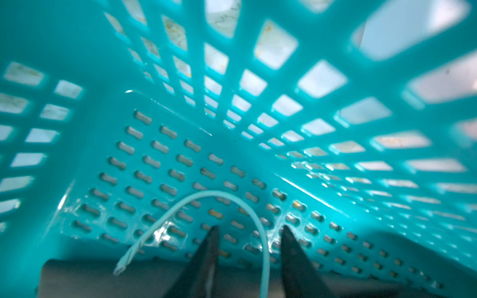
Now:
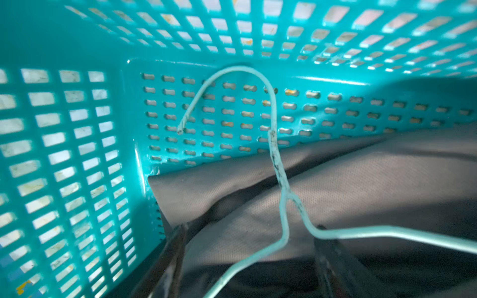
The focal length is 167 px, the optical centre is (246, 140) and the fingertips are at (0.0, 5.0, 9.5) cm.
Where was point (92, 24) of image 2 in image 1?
[118, 43]
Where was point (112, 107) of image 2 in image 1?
[60, 136]
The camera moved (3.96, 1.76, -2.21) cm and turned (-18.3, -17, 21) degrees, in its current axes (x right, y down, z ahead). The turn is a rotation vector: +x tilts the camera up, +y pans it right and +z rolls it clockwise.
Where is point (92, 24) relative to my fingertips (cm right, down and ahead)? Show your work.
In image 1: (118, 43)
Lens distortion: small, but non-square pixels can throw off triangulation
Estimated depth ≈ 9.2 cm
Right of the camera ≈ -8.6 cm
Down from the camera ≈ -6.0 cm
Offset = (right, down, depth) − fingertips = (-8.6, -6.0, 9.2) − (0.0, 5.0, 9.5) = (-8.6, -11.0, -0.3) cm
Between the fingers? no
